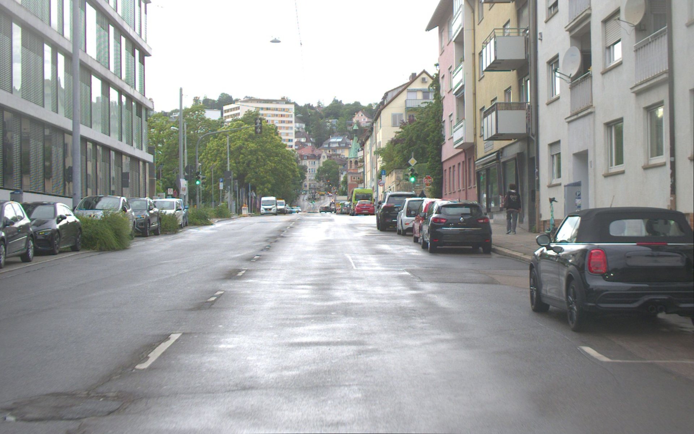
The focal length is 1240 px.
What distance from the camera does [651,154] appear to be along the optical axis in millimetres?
29568

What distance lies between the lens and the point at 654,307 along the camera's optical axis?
45.8 feet

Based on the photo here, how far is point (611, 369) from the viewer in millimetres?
11246

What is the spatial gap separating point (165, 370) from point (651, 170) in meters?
21.2

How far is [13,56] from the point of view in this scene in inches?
1827

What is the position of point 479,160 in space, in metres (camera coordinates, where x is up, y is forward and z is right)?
(2.72, 65.24, 7.08)

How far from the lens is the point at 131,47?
240 ft

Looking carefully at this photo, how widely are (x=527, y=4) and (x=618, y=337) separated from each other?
117 ft

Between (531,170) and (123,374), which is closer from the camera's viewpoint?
(123,374)

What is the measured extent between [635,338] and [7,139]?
117 ft

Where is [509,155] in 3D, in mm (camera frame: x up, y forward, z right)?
(2449, 53539, 7100)

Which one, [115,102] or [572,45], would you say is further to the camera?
[115,102]

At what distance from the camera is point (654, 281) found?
13963mm

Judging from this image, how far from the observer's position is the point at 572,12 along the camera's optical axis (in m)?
39.2

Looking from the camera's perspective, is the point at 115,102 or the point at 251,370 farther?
the point at 115,102

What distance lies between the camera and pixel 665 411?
8964 millimetres

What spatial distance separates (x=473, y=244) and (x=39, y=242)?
11.8m

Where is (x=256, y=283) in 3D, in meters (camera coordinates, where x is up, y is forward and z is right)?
(-1.20, 21.29, -1.51)

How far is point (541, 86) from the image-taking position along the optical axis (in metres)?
44.6

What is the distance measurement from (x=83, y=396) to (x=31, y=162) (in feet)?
135

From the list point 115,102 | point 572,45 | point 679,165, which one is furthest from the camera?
point 115,102

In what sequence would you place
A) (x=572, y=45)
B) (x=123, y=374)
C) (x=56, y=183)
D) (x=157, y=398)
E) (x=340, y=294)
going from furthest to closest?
(x=56, y=183), (x=572, y=45), (x=340, y=294), (x=123, y=374), (x=157, y=398)

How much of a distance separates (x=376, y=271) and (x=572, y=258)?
9.93 m
